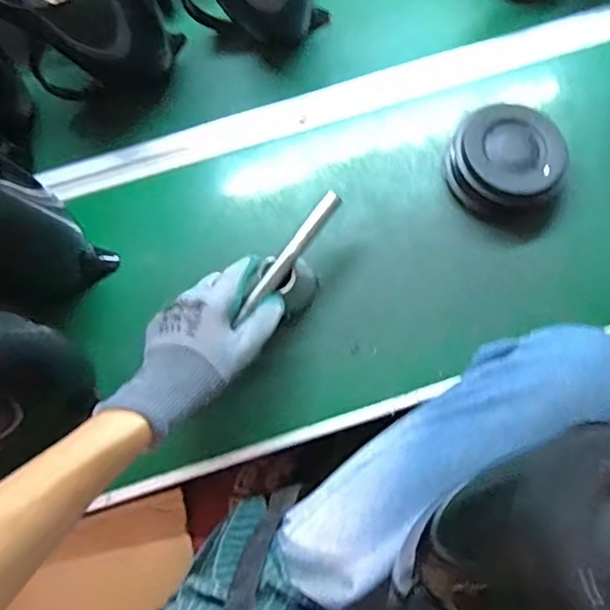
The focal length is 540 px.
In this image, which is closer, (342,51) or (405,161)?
(405,161)

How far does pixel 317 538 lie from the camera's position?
0.472 m

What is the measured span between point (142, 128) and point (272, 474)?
0.454 meters

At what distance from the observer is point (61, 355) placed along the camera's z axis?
1.803ft

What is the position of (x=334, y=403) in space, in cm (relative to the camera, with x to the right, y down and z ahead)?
(3.6, 9.9, 59.3)

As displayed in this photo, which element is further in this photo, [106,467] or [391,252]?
[391,252]

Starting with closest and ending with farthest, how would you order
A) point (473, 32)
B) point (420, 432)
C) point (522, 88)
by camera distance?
point (420, 432)
point (522, 88)
point (473, 32)

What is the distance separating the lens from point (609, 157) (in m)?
0.554

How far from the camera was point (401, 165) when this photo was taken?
1.964ft

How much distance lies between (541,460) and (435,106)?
1.469 ft

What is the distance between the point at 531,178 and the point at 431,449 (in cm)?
29.3

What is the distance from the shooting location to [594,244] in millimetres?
582

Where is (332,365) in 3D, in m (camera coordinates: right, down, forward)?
(0.034, 0.059, 0.592)

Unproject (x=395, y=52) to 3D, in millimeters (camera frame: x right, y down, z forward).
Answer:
(125, -348, 691)

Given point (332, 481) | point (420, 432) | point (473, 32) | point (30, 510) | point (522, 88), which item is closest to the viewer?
point (30, 510)

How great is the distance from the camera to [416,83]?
1.996 ft

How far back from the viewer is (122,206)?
0.634 metres

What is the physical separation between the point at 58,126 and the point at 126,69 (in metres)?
0.128

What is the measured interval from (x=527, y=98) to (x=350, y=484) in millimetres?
453

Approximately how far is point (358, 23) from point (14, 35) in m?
0.404

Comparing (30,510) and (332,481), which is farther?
(332,481)

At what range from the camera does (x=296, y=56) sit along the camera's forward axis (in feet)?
2.211

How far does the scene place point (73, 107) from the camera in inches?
27.78
